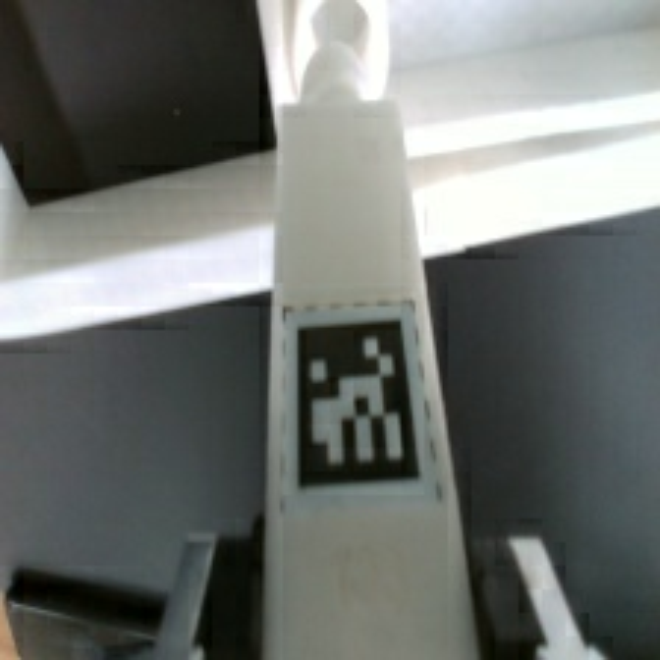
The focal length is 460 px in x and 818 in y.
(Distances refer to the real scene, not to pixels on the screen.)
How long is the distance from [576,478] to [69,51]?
1.056 feet

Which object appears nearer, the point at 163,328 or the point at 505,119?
the point at 505,119

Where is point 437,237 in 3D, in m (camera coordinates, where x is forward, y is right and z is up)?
(0.195, 0.043, 0.021)

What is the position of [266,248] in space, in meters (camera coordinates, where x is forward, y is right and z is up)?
(0.195, -0.029, 0.018)

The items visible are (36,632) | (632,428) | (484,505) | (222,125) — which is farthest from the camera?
(36,632)

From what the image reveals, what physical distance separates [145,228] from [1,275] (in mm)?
64

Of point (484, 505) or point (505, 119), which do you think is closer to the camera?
point (505, 119)

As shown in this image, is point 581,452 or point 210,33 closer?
point 210,33

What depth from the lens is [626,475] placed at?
31.2 cm

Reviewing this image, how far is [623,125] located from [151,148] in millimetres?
194

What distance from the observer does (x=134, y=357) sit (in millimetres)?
269

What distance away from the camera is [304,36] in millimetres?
159

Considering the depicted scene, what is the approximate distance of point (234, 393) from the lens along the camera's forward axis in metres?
0.282

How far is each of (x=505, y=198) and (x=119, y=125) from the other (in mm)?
166

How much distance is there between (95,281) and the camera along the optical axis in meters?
0.204

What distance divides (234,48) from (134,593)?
303 mm

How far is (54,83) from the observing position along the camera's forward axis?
19.9 centimetres

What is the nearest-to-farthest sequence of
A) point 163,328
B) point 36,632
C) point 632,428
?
point 163,328 → point 632,428 → point 36,632

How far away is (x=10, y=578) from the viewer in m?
0.384

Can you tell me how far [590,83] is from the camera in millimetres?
178

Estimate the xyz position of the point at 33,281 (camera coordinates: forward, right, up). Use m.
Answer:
(0.205, -0.132, 0.011)

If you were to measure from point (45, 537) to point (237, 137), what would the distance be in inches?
10.53

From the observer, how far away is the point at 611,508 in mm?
329
